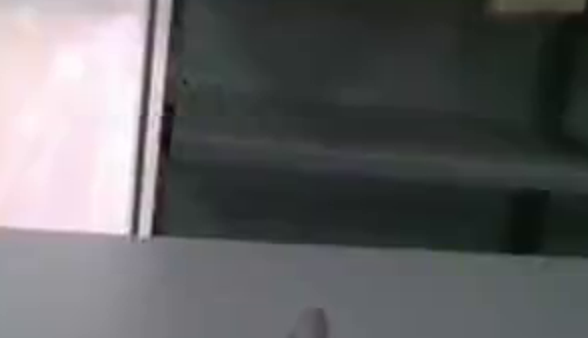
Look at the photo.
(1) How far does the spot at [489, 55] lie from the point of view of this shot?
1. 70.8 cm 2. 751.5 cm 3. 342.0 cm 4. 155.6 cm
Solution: 4. 155.6 cm
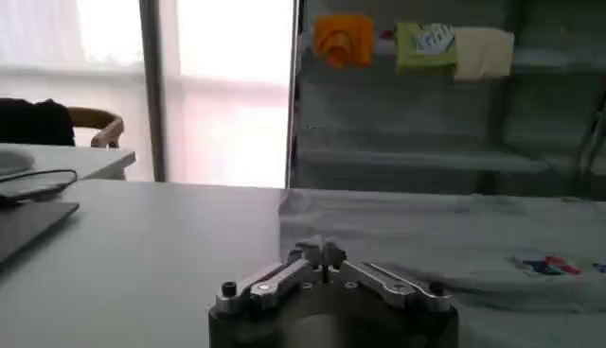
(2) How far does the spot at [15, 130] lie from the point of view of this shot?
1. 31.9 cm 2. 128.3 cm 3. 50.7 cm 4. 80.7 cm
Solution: 2. 128.3 cm
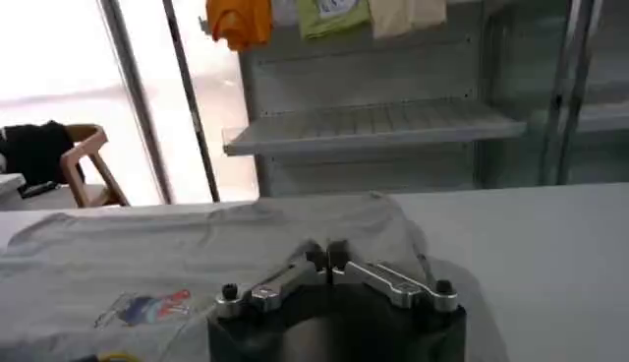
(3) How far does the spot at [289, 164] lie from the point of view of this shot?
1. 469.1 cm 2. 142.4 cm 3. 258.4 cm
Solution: 2. 142.4 cm
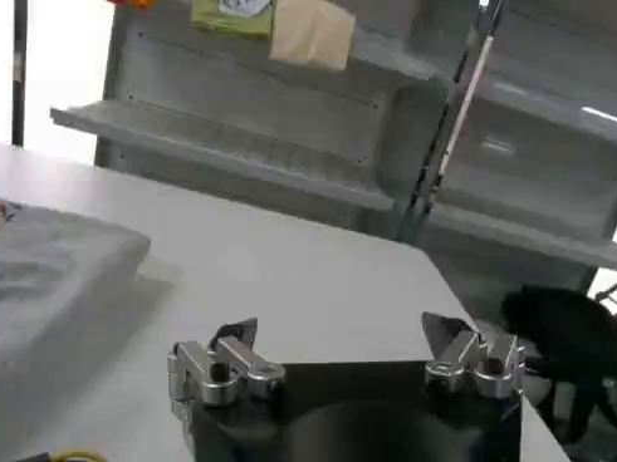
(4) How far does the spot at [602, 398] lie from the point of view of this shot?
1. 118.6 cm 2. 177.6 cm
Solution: 1. 118.6 cm
